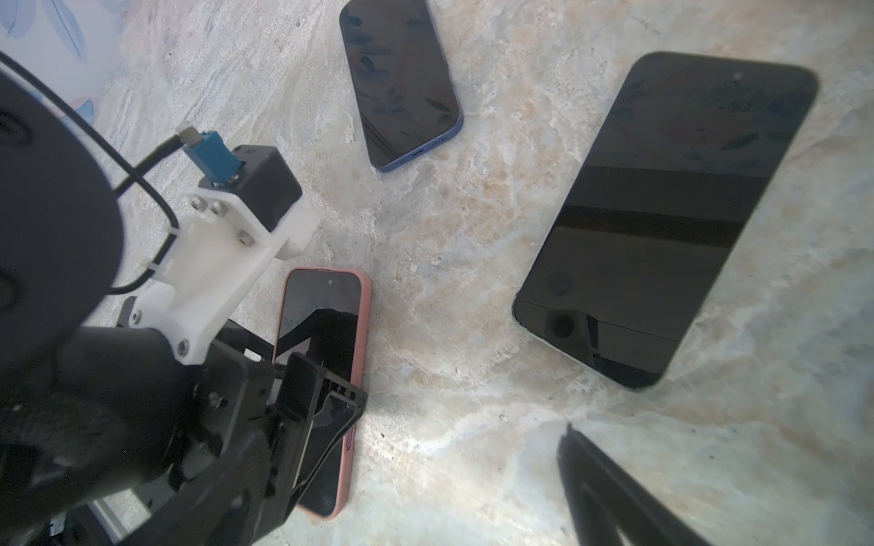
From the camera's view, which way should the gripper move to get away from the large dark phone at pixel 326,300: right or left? right
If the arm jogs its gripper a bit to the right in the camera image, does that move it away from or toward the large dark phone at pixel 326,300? away from
